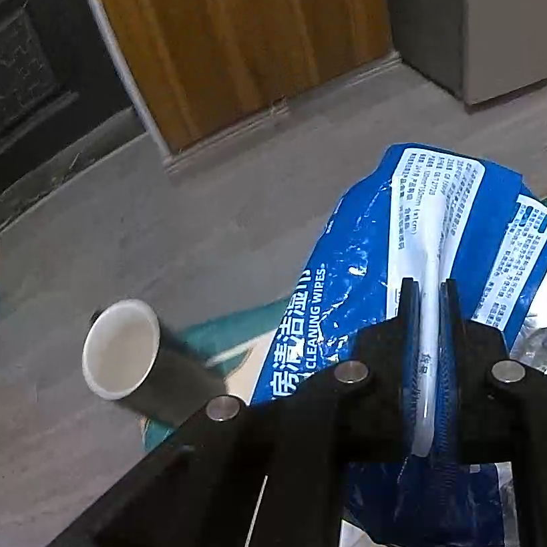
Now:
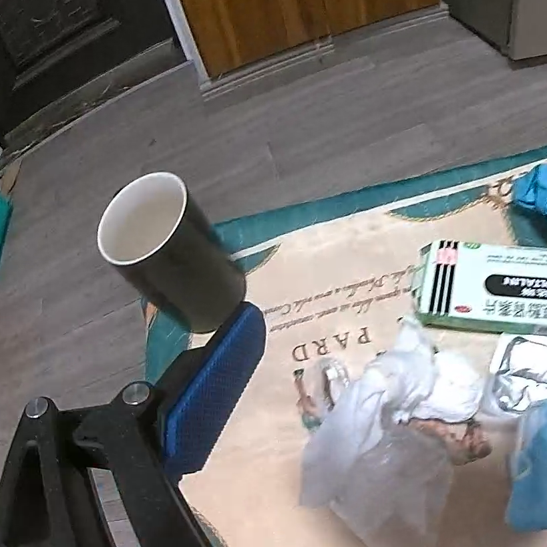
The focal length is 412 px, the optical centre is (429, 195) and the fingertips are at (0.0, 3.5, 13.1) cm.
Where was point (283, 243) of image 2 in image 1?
[257, 345]
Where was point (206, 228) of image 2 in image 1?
[180, 344]
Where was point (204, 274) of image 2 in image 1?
[182, 386]
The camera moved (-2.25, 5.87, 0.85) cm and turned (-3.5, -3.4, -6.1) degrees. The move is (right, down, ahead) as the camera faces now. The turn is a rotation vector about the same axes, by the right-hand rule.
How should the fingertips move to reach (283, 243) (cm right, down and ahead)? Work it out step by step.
In image 1: (257, 345)
Lens distortion: too large to triangulate
Estimated depth ≈ 34.7 cm
Right of the camera ≈ -12.9 cm
Down from the camera ≈ 4.2 cm
Offset = (right, down, depth) − fingertips = (-12.9, 4.2, 34.7) − (0.0, 3.5, 13.1) = (-12.9, 0.7, 21.6) cm
Between the fingers? no
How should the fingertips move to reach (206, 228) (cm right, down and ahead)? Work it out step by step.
In image 1: (180, 344)
Lens distortion: too large to triangulate
Estimated depth ≈ 27.0 cm
Right of the camera ≈ -16.4 cm
Down from the camera ≈ 2.4 cm
Offset = (right, down, depth) − fingertips = (-16.4, 2.4, 27.0) − (0.0, 3.5, 13.1) = (-16.4, -1.1, 13.9) cm
Between the fingers? no
